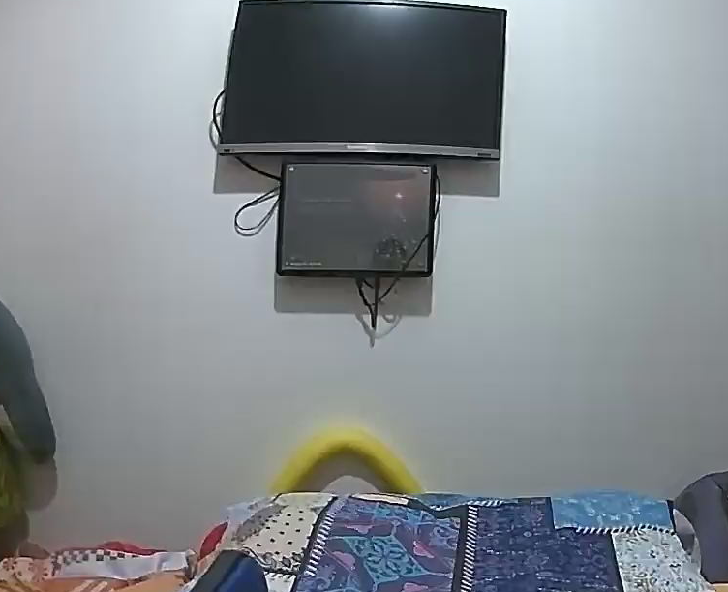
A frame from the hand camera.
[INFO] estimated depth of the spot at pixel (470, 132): 148 centimeters.
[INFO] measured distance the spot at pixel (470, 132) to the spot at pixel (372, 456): 88 centimeters.
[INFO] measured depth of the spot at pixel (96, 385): 156 centimeters.
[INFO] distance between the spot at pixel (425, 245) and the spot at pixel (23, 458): 130 centimeters.
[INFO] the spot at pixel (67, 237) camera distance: 155 centimeters.
